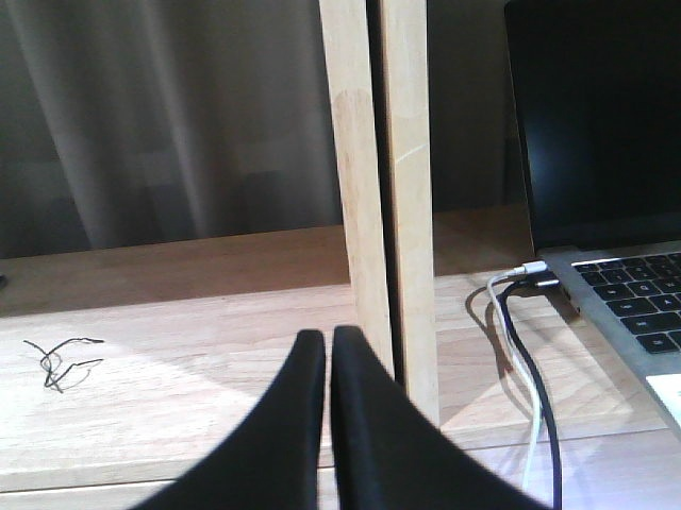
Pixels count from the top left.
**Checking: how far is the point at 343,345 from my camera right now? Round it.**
about 11 cm

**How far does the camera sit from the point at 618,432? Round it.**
about 31 cm

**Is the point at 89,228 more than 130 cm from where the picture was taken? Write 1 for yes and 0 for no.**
0

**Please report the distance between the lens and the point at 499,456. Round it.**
about 32 cm

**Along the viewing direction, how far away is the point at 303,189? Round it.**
about 65 cm

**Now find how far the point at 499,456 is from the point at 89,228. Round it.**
about 53 cm

